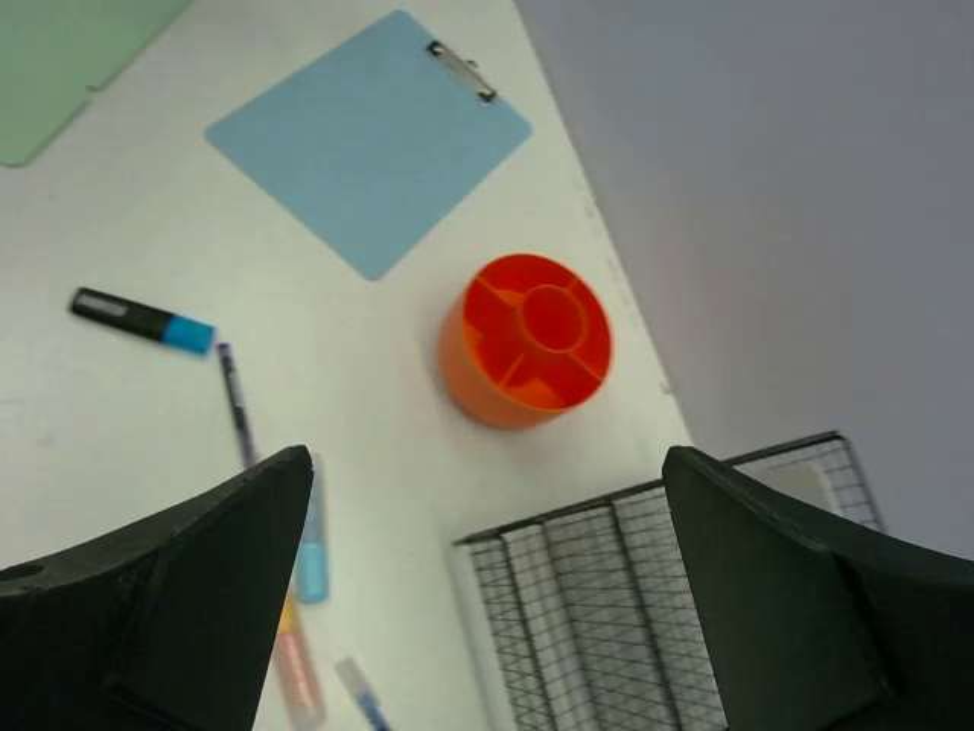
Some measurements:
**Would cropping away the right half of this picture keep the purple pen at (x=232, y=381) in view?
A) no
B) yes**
B

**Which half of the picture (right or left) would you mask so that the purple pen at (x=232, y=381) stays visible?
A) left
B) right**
B

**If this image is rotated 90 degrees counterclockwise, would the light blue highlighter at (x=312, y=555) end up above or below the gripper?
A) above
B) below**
B

